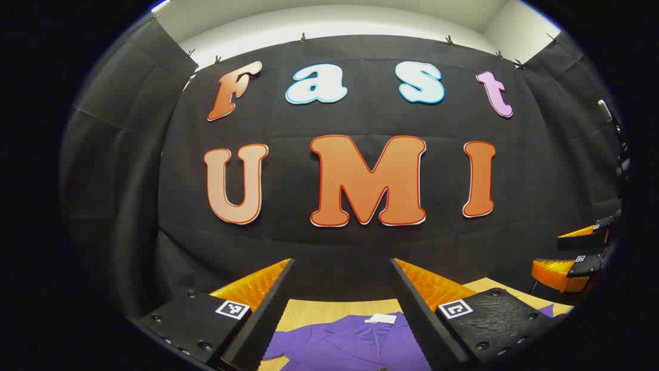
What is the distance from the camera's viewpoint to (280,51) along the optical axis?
54.7 cm

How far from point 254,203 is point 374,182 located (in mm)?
369

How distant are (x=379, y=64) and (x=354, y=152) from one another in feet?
1.229

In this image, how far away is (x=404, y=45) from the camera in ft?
1.655

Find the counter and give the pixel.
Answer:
(313, 311)

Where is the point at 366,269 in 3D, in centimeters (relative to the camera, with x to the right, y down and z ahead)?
(11.0, 29.5, 53.0)

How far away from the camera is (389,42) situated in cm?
50.6

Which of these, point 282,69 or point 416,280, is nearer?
point 416,280

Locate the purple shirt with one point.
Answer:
(349, 352)

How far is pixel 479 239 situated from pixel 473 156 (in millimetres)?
335

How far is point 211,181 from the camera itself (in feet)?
1.882

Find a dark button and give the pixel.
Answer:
(383, 368)

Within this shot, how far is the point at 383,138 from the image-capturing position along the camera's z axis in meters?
0.514

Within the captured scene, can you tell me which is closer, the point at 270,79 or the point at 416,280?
the point at 416,280

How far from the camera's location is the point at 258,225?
55.6 cm

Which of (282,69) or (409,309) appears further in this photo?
(282,69)

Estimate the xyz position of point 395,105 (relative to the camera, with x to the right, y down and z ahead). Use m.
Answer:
(0.196, -0.275, 0.508)

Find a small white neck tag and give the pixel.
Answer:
[381, 318]

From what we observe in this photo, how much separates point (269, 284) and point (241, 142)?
57.3cm

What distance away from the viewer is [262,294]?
0.306 feet

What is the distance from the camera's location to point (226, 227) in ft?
1.867
